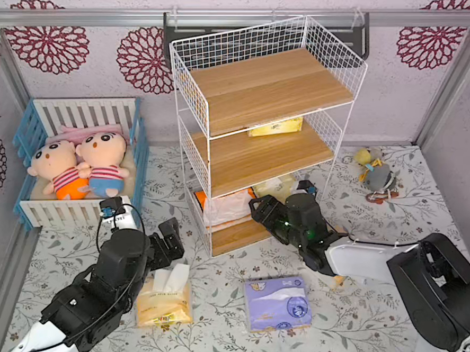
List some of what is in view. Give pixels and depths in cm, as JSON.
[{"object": "plush doll orange shorts", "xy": [57, 163], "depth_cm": 102.0}, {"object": "small grey yellow plush toy", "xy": [377, 177], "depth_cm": 108.6}, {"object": "plush doll blue shorts", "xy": [104, 154], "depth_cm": 100.9}]
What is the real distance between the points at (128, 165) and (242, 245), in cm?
36.8
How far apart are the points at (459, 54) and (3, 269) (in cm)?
132.1
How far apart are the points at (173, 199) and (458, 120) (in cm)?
83.0
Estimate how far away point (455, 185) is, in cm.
111.2
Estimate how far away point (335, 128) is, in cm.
83.6
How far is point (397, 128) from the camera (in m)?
1.258
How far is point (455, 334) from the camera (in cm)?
48.5
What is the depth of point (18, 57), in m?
1.045
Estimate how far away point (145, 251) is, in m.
0.554
